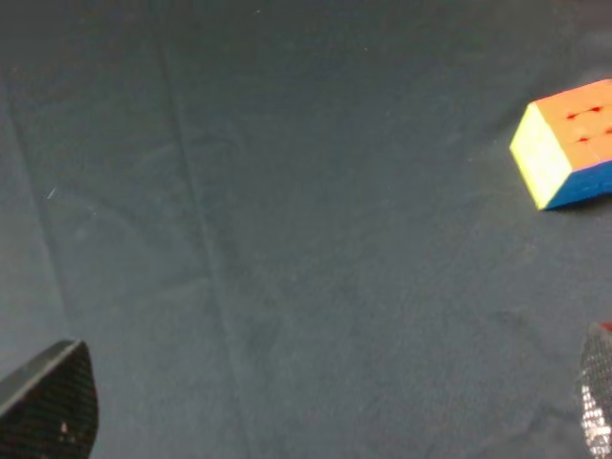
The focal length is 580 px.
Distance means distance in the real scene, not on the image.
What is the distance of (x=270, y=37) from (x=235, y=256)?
19.9 cm

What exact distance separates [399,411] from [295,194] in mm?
167

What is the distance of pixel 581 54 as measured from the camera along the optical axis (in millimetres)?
459

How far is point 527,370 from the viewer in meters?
0.365

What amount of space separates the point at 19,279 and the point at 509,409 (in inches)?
13.45

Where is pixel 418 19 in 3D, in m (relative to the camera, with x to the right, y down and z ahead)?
(0.094, -0.172, 0.487)

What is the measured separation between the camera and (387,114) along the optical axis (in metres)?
0.451

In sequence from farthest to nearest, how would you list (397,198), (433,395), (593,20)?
(593,20)
(397,198)
(433,395)

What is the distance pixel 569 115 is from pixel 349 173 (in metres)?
0.151

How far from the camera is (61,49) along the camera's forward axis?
1.664ft

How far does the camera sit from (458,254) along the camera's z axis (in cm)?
39.9

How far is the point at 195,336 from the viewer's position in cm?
39.1

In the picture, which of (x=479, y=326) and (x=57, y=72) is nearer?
(x=479, y=326)

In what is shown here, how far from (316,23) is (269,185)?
0.159m

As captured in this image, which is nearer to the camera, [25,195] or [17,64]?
[25,195]

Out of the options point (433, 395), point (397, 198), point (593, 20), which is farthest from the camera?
point (593, 20)

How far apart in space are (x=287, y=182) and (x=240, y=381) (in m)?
0.147

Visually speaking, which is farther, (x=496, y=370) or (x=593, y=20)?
(x=593, y=20)

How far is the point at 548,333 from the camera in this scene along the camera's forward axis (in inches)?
14.69

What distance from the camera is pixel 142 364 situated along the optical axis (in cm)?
38.6

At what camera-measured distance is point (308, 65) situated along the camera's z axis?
477mm

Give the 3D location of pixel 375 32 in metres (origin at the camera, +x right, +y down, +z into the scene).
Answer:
(0.058, -0.162, 0.485)

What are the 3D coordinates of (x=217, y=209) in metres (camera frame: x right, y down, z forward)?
(-0.065, -0.012, 0.429)
